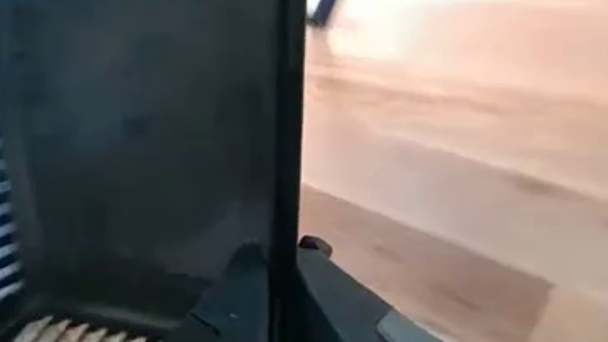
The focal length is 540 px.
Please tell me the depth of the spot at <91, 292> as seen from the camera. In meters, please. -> 0.193
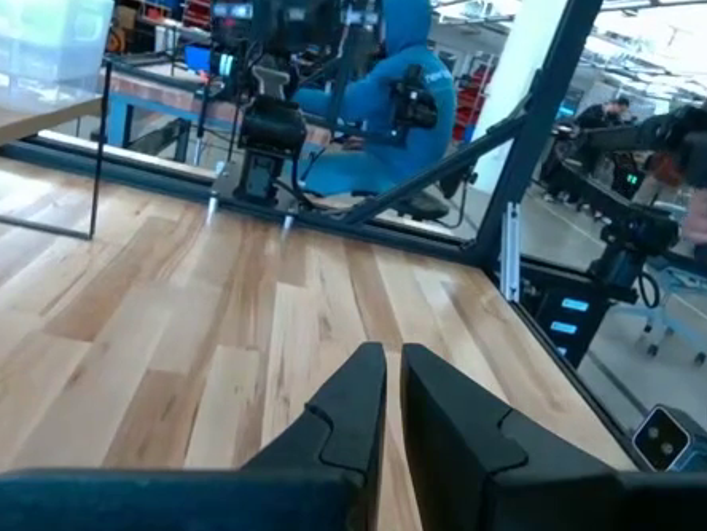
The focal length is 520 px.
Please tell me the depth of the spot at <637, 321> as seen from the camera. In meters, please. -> 3.526
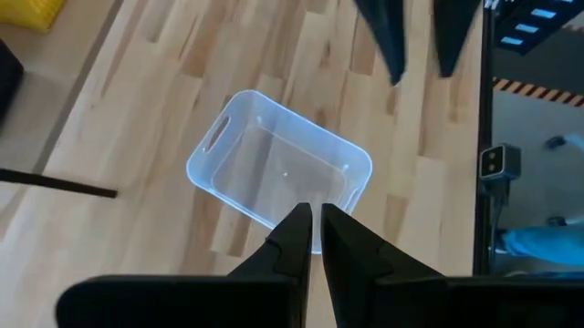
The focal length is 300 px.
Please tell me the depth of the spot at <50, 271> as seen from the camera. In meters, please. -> 0.384
